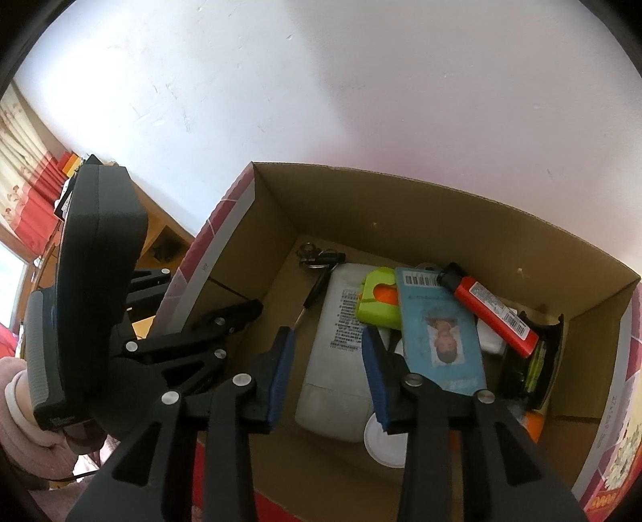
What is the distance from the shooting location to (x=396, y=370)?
0.079 meters

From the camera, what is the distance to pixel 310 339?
17.4 cm

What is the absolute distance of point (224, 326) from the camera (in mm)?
143

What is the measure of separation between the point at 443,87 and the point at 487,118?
0.035 metres

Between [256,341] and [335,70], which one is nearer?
[335,70]

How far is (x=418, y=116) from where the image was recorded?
5.58 inches

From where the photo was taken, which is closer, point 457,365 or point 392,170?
point 457,365

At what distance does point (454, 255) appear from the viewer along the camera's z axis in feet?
0.453

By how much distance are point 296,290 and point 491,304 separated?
0.141 m

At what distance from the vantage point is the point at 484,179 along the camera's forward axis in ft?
0.515

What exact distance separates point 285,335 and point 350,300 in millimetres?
70

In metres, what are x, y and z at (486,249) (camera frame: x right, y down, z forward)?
(0.089, -0.010, 0.117)

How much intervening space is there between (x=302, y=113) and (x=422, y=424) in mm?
225

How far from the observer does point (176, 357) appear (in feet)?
0.371

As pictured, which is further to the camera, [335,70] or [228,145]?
[228,145]

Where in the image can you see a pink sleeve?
[24,434]

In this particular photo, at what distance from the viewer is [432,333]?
0.126 meters

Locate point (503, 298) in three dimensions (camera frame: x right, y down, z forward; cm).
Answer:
(12.9, 2.3, 14.6)
